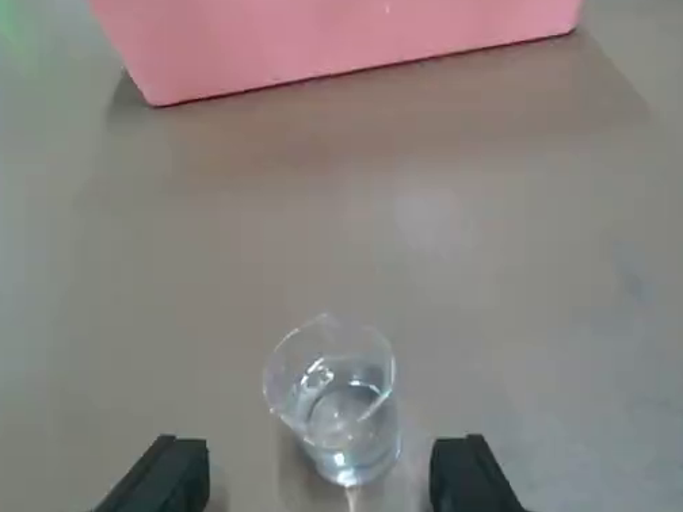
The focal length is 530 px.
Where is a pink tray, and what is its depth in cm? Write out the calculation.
Pixel: (199, 25)
Edges: (105, 29), (569, 29)
Size in pixels = 569 - 105 = 464 px
Real size ≈ 29.7 cm
Depth = focal length * real size / size in pixels = 530 * 29.7 / 464 = 33.9 cm
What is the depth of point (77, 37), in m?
0.48
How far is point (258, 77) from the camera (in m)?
0.35
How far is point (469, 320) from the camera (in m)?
0.21
